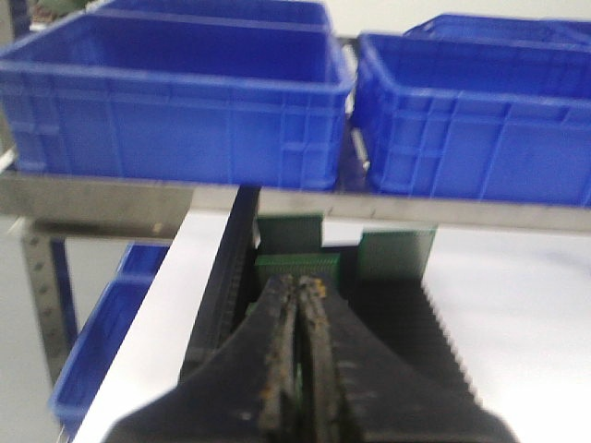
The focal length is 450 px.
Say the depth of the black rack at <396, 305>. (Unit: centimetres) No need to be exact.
38 centimetres

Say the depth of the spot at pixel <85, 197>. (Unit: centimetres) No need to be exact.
59 centimetres

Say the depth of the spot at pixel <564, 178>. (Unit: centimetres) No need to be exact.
59 centimetres

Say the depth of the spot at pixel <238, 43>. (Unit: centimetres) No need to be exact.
79 centimetres

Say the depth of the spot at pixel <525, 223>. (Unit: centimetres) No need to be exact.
61 centimetres

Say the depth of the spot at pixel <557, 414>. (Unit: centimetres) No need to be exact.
33 centimetres

